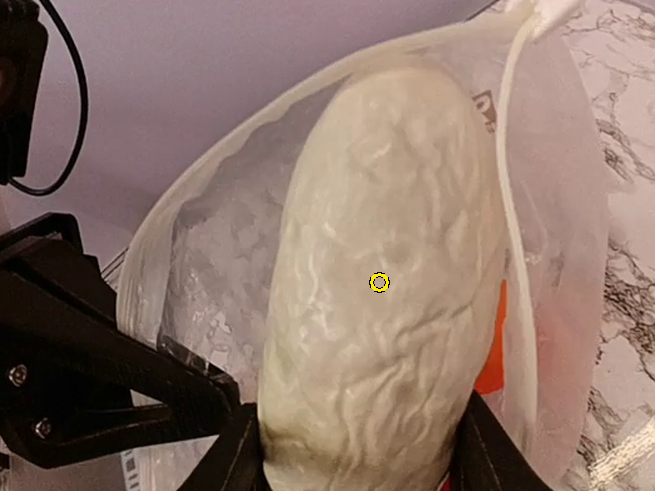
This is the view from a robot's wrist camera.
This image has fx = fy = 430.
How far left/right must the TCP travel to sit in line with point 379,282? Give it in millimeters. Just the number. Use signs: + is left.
-5
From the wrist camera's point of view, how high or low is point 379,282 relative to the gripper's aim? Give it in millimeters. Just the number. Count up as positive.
43
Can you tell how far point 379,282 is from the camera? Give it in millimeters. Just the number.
73
